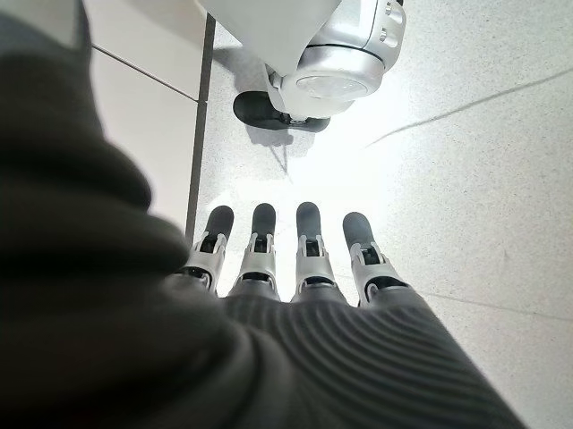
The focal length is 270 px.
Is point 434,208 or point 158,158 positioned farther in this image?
point 434,208

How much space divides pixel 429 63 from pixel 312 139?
21.2 centimetres

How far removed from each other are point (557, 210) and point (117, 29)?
0.66 meters

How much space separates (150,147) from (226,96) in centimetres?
21.5

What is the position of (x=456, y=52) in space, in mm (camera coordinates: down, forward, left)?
(-256, 414, -301)

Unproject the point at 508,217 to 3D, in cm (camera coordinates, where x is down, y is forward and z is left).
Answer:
(0.3, 44.0, -40.6)

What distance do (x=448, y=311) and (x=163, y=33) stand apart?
2.019 feet

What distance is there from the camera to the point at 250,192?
50.3 centimetres

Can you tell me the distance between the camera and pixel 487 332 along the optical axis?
47.7 centimetres

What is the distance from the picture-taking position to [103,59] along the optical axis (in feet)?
0.76

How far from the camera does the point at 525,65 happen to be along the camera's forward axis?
15.70 inches

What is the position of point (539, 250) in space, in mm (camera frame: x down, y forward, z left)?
(58, 440, -462)

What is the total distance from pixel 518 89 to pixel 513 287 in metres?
0.33

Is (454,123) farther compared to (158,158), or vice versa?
(454,123)

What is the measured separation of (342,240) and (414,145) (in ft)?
0.66

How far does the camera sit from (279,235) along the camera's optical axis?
507 mm

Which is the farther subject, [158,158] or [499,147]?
[499,147]

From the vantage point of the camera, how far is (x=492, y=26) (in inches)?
15.69

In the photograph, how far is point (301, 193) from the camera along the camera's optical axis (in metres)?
0.49

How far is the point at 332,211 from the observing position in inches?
19.06

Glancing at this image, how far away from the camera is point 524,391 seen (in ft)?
1.58
